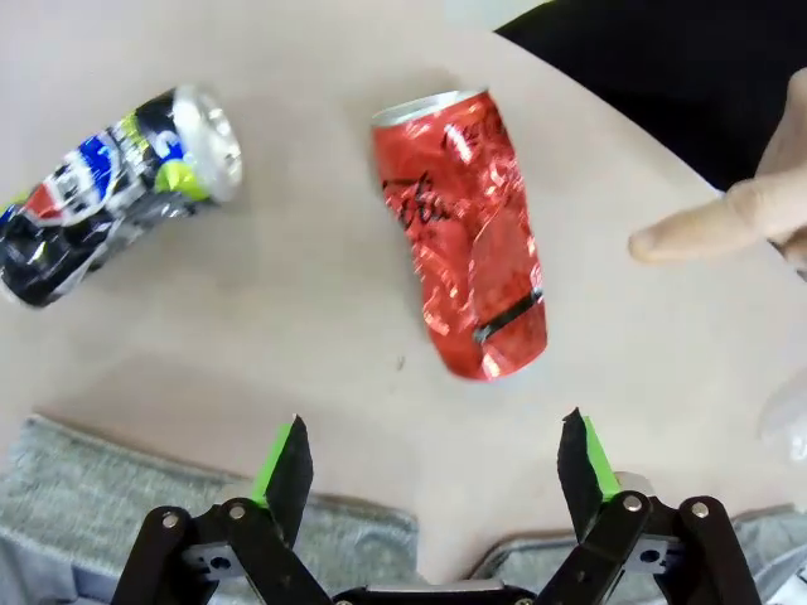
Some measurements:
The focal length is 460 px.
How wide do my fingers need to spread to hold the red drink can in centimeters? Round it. roughly 5 cm
